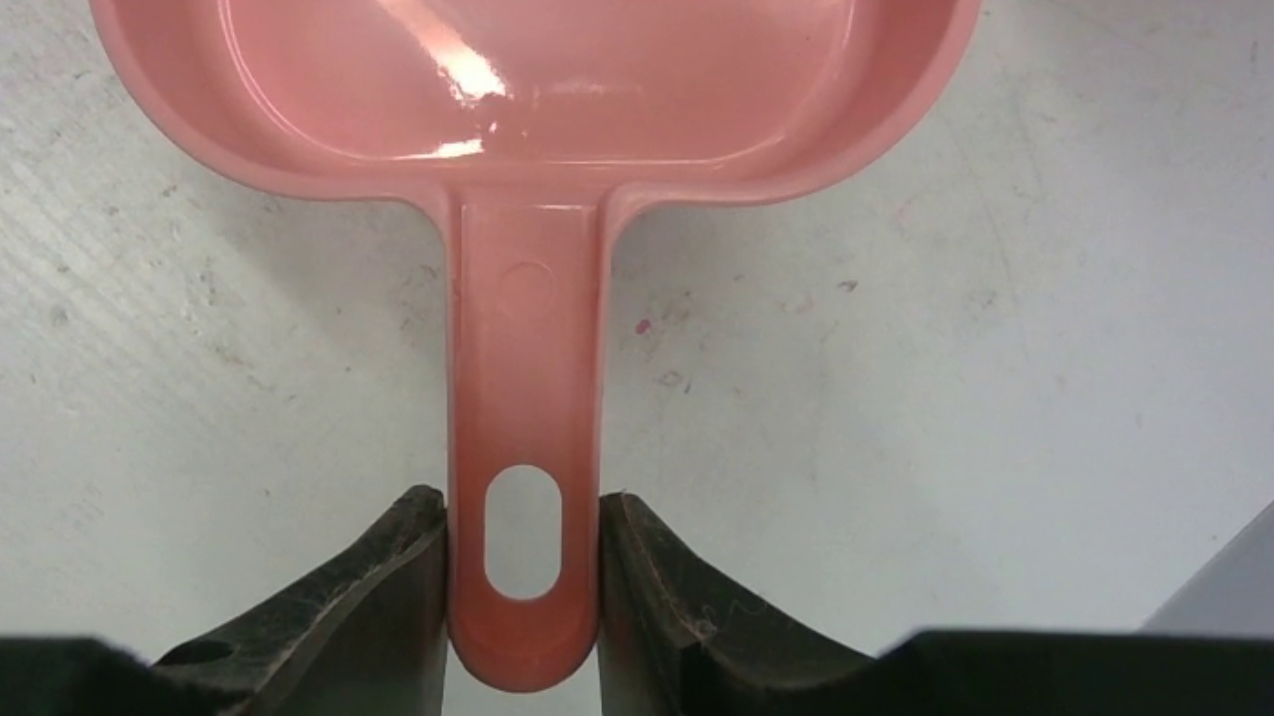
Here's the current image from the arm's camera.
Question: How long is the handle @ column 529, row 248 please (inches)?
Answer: 3.2in

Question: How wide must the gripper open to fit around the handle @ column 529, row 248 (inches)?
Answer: 1.0in

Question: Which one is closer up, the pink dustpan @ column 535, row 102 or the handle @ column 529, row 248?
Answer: the handle

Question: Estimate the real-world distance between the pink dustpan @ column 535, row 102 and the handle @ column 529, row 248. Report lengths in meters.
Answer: 0.041m

